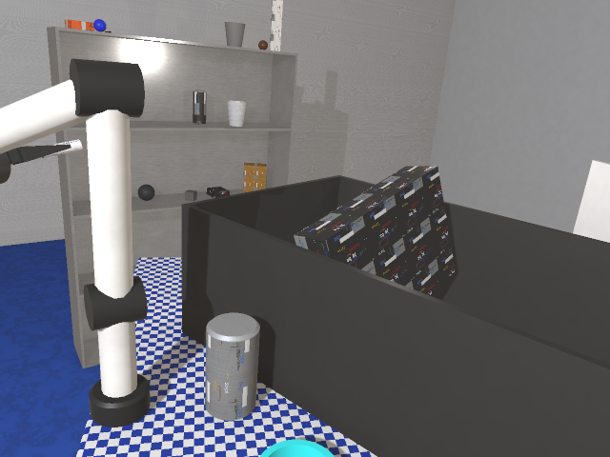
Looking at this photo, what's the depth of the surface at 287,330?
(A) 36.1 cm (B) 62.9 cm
(B)
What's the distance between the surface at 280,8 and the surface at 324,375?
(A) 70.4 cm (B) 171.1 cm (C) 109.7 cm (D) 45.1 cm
(B)
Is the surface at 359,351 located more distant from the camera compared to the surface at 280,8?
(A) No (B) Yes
(A)
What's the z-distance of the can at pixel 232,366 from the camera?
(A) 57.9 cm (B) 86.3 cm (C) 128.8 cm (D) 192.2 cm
(A)
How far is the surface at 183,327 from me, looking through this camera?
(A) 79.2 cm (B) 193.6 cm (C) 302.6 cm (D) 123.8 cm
(A)
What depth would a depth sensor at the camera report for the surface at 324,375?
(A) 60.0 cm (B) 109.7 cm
(A)
